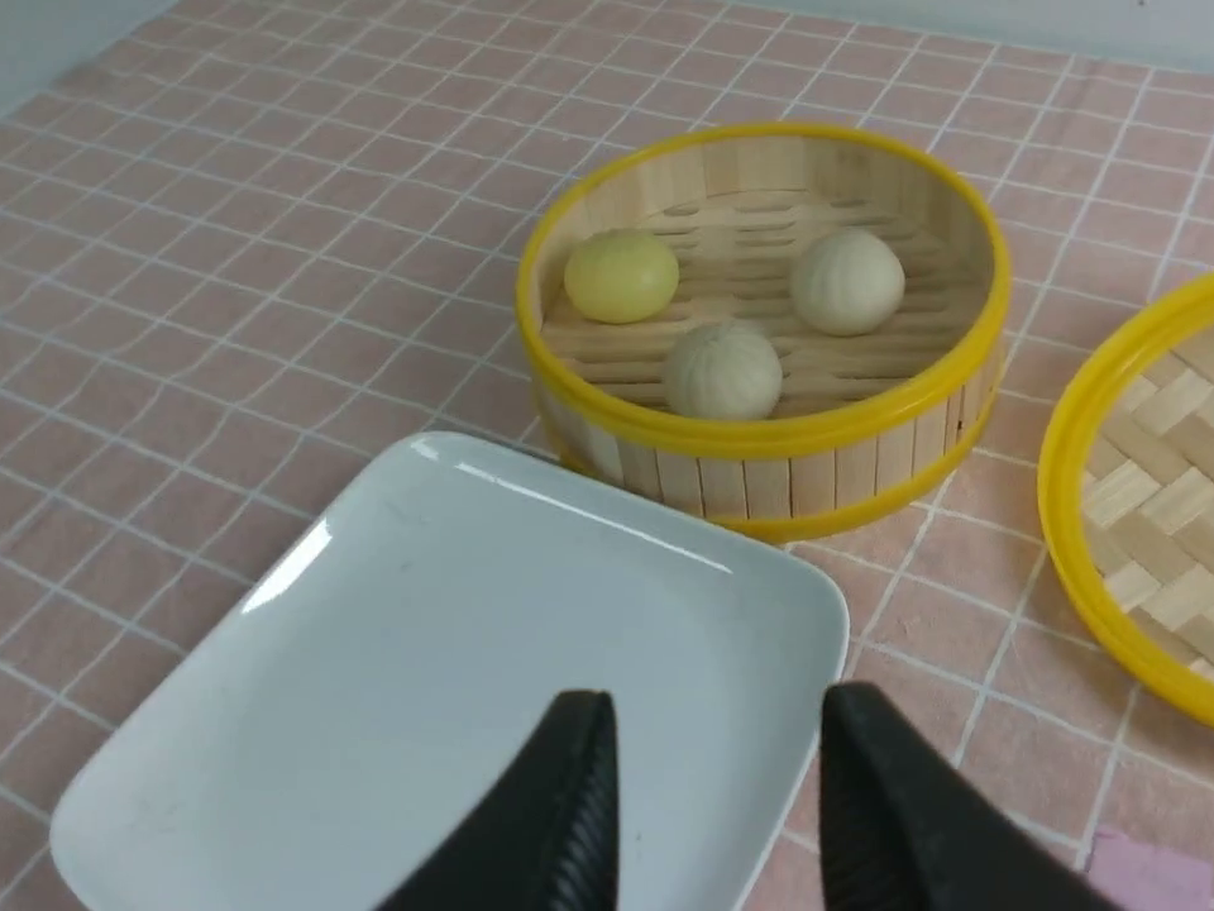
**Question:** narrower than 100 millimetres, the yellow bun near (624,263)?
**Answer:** Yep

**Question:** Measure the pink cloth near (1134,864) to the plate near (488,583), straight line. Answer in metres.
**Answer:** About 0.269 metres.

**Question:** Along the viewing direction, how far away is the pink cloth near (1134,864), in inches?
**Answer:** Approximately 13.9 inches.

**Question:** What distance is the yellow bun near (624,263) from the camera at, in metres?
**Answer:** It's about 0.539 metres away.

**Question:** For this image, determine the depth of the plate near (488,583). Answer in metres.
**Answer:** I'd say 0.491 metres.

